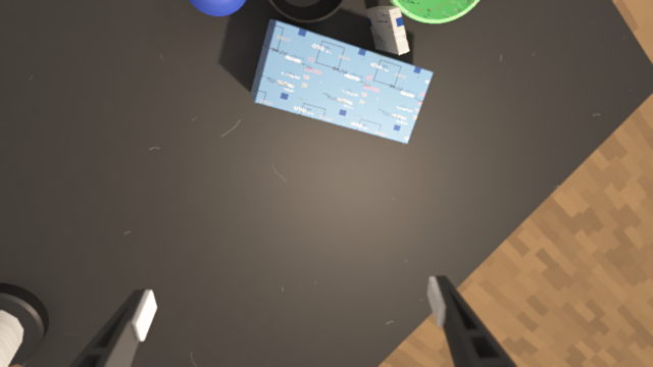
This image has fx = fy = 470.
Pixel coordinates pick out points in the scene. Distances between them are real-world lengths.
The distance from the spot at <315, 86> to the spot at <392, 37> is 0.079 metres.
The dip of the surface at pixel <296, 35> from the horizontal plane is 0°.
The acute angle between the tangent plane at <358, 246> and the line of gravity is 90°.
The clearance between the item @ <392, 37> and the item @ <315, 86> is 0.005 metres.
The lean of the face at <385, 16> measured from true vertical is 0°.
